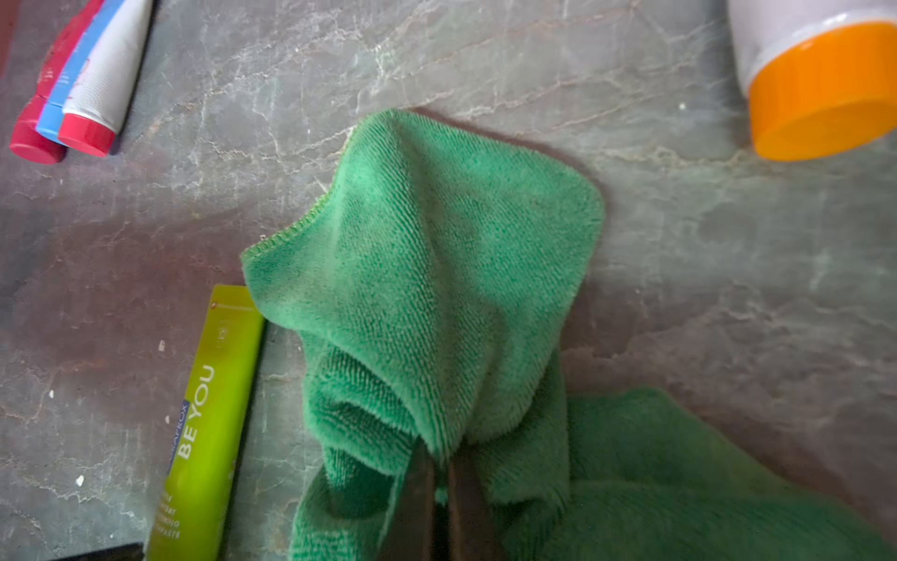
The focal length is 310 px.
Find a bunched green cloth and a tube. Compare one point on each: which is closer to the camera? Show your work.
Bunched green cloth: at (437, 252), depth ≈ 11.7 cm
Tube: at (209, 428), depth ≈ 15.5 cm
Comparison: 11.7 < 15.5
Answer: bunched green cloth
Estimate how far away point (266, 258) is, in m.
0.154
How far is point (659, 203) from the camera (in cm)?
11.1
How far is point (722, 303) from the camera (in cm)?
10.1
